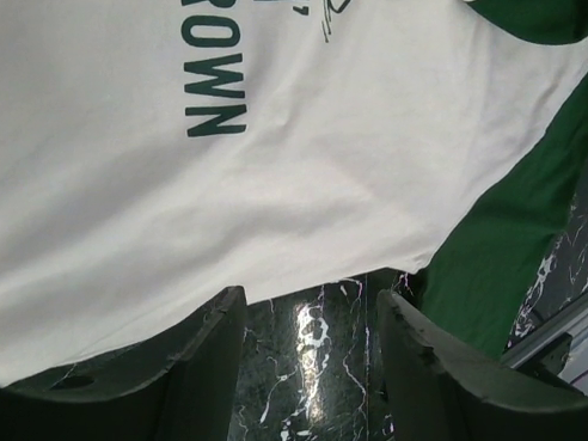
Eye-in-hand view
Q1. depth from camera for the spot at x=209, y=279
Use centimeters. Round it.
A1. Its depth is about 26 cm.

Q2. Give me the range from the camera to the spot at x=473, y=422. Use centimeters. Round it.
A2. The depth is 6 cm.

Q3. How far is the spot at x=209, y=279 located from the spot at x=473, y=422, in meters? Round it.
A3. It's about 0.21 m.

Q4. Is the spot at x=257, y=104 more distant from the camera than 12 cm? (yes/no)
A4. yes

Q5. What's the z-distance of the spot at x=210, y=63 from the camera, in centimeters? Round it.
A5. Somewhere near 23 cm.

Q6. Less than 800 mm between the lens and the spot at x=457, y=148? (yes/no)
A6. yes

